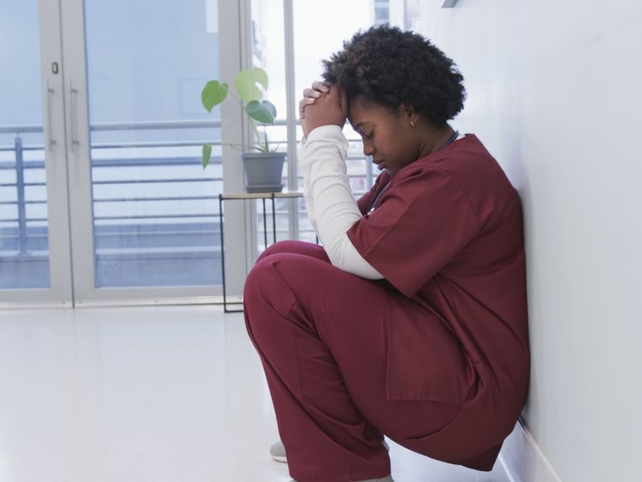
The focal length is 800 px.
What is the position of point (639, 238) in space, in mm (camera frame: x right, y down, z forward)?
(326, -2, 809)

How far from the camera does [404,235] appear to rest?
125 centimetres

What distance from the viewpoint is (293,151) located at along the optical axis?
4196 millimetres

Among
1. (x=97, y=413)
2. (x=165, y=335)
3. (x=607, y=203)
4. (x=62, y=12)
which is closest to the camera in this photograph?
(x=607, y=203)

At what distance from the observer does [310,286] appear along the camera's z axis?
1.33 metres

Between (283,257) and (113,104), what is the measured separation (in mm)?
3011

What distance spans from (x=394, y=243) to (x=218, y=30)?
10.1 ft

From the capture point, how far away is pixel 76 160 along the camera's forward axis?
411 centimetres

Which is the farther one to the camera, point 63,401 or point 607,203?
point 63,401

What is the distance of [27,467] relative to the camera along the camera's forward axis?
178 cm

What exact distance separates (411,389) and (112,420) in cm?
111

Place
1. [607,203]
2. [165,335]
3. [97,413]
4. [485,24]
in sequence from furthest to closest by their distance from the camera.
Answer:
[165,335] → [97,413] → [485,24] → [607,203]

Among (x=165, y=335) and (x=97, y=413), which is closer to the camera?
(x=97, y=413)

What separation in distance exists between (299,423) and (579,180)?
0.64 meters

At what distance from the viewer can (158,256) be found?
4.22 metres

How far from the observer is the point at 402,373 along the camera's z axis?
1279 millimetres

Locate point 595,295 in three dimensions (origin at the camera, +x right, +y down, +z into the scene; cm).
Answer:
(34, 7, 98)

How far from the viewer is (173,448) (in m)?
1.87

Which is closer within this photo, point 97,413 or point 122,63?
point 97,413

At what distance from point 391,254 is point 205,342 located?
2005mm

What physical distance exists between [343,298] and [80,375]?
5.19ft

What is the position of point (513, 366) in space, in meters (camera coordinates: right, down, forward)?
(0.33, 0.21, 1.36)

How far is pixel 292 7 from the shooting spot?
4.14m
